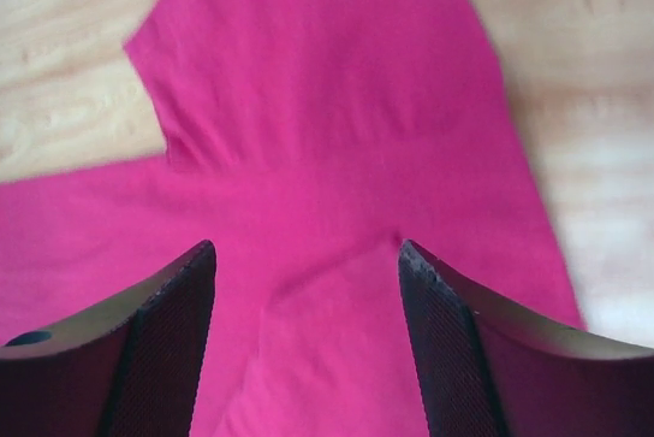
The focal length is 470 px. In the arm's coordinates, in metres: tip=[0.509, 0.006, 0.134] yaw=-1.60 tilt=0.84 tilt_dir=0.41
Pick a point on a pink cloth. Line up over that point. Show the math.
Pink cloth: pixel (314, 60)
Where the gripper would land: (400, 203)
Offset right in the image ≈ -0.049 m
Offset up in the image ≈ 0.077 m
Image right, in the arm's axes = (cos(yaw), sin(yaw)) = (cos(-1.60), sin(-1.60)) = (-0.029, -1.000)
Image up, in the arm's axes = (-sin(yaw), cos(yaw)) = (1.000, -0.029)
Move = offset right * image right + offset up * image up = -0.049 * (-0.029, -1.000) + 0.077 * (1.000, -0.029) = (0.078, 0.047) m
New position = tip + move = (0.509, 0.006) + (0.078, 0.047) = (0.587, 0.053) m
Length of the move = sqrt(0.078^2 + 0.047^2) = 0.091 m
Lined up already (within 0.02 m)? 0.091 >= 0.02, so no
